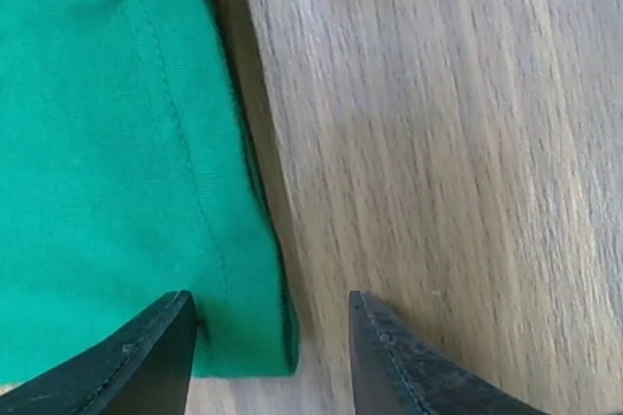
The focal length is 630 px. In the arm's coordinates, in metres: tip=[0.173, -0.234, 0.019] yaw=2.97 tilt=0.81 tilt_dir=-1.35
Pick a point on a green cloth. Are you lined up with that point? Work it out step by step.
Green cloth: at (12, 162)
Where the gripper would land if it went straight down: (274, 301)
Offset right in the image ≈ -0.074 m
Offset up in the image ≈ 0.033 m
Image right, in the arm's axes = (cos(yaw), sin(yaw)) = (cos(2.97), sin(2.97)) = (-0.985, 0.171)
Image up, in the arm's axes = (-sin(yaw), cos(yaw)) = (-0.171, -0.985)
Move = offset right × image right + offset up × image up = -0.074 × (-0.985, 0.171) + 0.033 × (-0.171, -0.985) = (0.067, -0.045) m
New position = tip + move = (0.173, -0.234) + (0.067, -0.045) = (0.240, -0.279) m
Distance to move = √(0.067² + (-0.045)²) = 0.081 m
Lined up (within 0.02 m)? 0.081 ≥ 0.02, so no
